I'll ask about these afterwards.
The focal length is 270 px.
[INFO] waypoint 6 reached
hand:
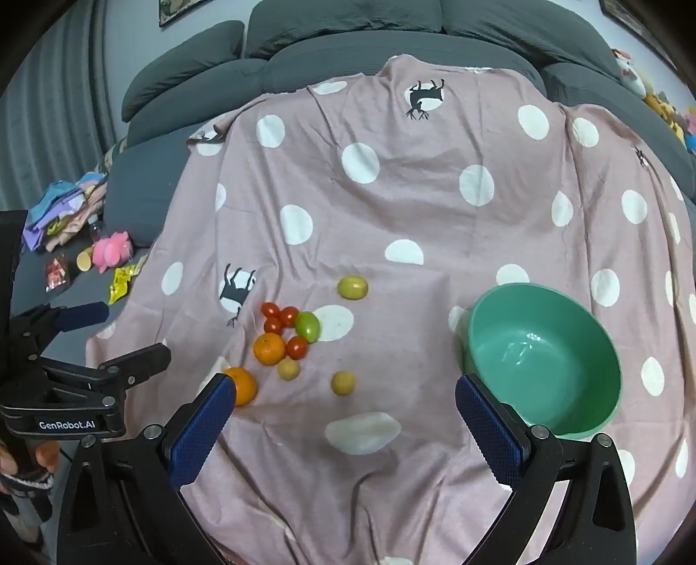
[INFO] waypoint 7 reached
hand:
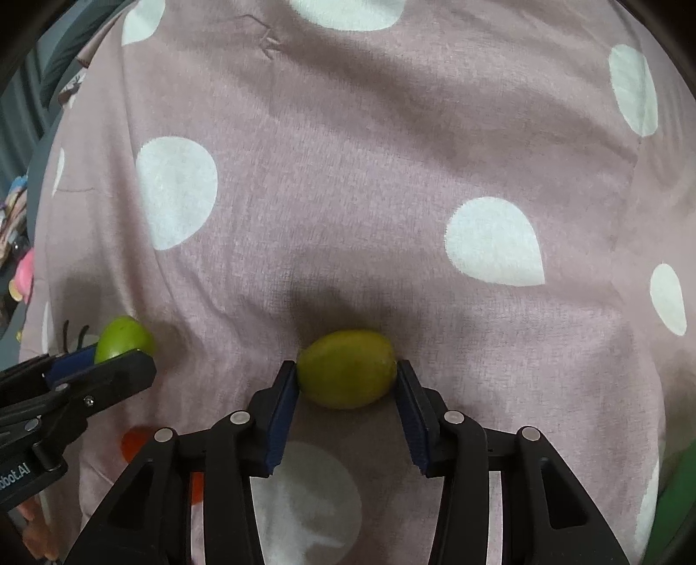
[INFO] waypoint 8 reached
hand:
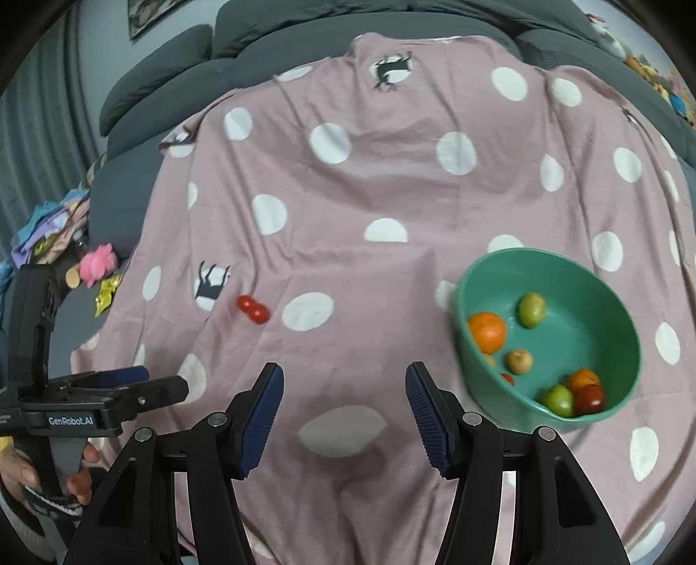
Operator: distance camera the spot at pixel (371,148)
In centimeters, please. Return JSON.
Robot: {"result_cm": 37.1}
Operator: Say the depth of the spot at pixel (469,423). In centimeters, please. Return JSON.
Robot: {"result_cm": 6.9}
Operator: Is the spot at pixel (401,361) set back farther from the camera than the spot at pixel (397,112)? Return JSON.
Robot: {"result": false}
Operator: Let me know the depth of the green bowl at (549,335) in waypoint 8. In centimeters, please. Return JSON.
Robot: {"result_cm": 24.9}
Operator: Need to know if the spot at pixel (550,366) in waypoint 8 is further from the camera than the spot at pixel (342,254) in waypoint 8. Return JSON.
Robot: {"result": false}
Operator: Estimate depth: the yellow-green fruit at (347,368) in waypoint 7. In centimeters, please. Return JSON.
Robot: {"result_cm": 10.2}
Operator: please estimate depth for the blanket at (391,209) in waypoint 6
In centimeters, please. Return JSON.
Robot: {"result_cm": 43.6}
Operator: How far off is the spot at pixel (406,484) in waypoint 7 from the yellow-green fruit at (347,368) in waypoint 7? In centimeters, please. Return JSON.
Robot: {"result_cm": 6.0}
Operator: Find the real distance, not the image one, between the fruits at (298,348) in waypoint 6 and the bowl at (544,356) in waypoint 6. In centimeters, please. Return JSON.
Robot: {"result_cm": 33.0}
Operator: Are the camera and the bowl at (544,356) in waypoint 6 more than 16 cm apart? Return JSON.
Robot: {"result": true}
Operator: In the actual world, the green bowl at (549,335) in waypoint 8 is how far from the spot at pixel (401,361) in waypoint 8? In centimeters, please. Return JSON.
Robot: {"result_cm": 18.4}
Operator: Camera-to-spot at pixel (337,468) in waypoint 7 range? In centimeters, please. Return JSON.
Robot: {"result_cm": 10.4}
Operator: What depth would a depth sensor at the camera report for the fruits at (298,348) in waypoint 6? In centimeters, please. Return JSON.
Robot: {"result_cm": 32.4}
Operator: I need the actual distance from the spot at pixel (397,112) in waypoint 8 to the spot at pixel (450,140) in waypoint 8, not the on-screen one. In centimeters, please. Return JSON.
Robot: {"result_cm": 9.1}
